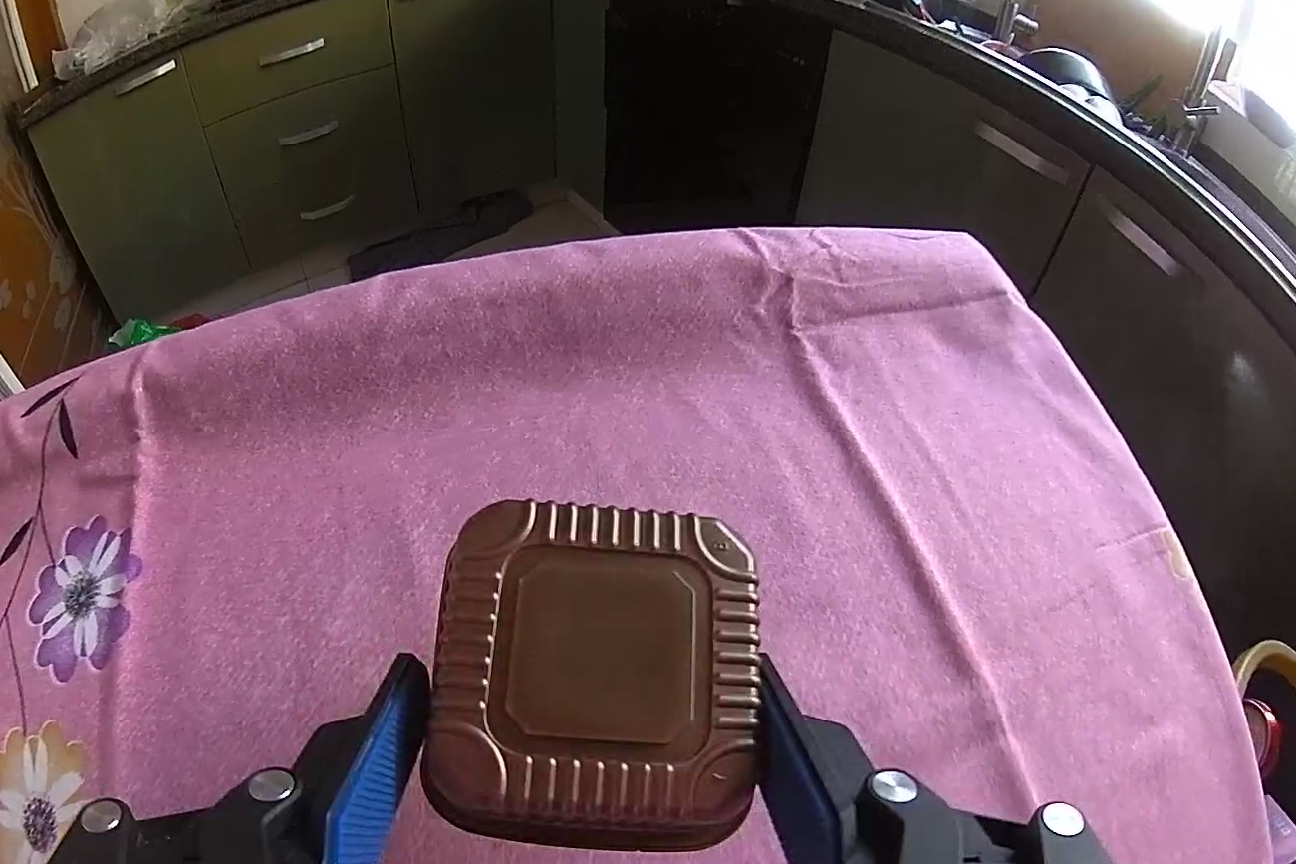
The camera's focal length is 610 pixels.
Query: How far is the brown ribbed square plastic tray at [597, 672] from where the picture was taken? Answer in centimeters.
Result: about 10.1 centimeters
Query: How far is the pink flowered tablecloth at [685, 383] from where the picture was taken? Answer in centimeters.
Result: about 22.2 centimeters
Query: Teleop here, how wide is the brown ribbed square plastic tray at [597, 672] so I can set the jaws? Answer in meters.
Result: about 0.057 meters
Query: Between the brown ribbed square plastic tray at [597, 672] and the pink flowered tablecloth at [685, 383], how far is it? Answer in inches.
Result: about 5.8 inches
